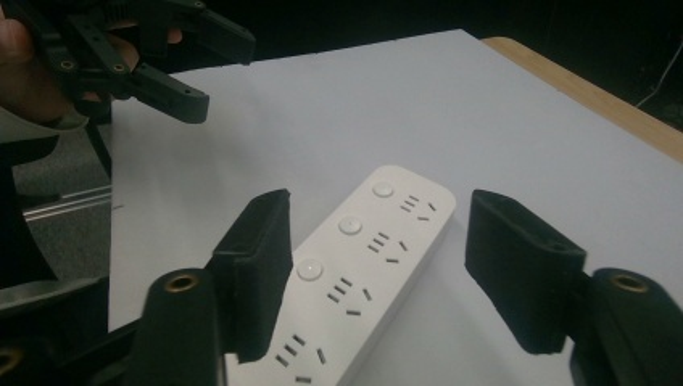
[request] From the camera, how far is point (49, 176)? Use m.
[reply] 1.3
[request] the depth at point (413, 356)? Use m.
[reply] 0.2
[request] Distance of point (413, 356) relative to point (590, 55)? Use m.
[reply] 1.8
[request] Estimate the real-world distance between point (49, 176) and point (337, 327). Use m.
[reply] 1.6
